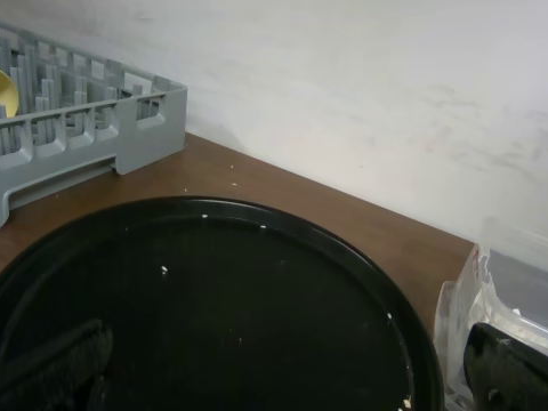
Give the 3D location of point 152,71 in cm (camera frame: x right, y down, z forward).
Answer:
(-22.4, -24.8, 68.9)

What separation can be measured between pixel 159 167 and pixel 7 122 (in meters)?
0.224

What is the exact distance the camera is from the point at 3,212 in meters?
0.360

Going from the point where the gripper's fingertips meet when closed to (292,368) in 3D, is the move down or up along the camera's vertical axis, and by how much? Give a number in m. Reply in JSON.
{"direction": "down", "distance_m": 0.095}

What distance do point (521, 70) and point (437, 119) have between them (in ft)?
0.393

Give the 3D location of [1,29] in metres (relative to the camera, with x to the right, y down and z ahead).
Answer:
(-0.502, -0.326, 0.694)

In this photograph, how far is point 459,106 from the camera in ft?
1.732

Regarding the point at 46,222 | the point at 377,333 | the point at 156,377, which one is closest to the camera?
the point at 156,377

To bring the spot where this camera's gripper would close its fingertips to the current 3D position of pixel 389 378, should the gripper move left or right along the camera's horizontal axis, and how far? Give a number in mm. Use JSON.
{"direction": "right", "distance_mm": 94}

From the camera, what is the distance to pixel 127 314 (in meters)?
0.306

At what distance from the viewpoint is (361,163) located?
0.611m

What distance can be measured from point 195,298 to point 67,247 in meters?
0.128

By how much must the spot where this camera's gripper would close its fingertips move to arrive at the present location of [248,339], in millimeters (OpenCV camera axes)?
(-24, 77, 215)

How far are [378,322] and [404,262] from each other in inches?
5.88

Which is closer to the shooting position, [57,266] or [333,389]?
[333,389]

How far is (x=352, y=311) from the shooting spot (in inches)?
14.48

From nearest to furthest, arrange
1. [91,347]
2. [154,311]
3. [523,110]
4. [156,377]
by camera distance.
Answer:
[91,347] → [156,377] → [154,311] → [523,110]

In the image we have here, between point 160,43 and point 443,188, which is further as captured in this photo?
point 160,43

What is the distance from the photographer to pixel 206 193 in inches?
20.47

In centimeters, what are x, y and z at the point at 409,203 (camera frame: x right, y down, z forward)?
(22.5, -0.3, 60.7)

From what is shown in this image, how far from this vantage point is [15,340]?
0.263 meters

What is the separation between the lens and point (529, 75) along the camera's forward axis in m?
0.483

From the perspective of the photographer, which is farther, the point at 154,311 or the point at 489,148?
the point at 489,148

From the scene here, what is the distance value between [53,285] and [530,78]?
0.606m

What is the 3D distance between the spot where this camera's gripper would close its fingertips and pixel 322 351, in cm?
24.3

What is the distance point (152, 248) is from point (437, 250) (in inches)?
15.48

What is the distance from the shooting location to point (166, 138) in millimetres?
573
